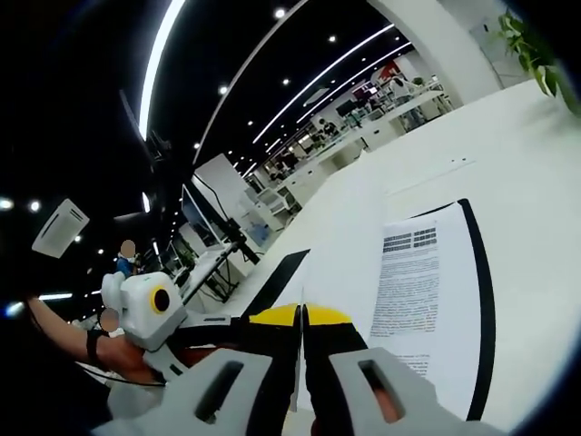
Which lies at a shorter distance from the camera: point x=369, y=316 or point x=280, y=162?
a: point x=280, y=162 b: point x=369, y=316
b
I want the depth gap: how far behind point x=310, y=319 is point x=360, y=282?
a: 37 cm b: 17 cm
b
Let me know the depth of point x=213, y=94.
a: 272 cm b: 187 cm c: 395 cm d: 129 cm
a
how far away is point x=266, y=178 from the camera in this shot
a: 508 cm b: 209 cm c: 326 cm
a
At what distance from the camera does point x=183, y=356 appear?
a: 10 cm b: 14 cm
b
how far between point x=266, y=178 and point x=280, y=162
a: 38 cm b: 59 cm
b
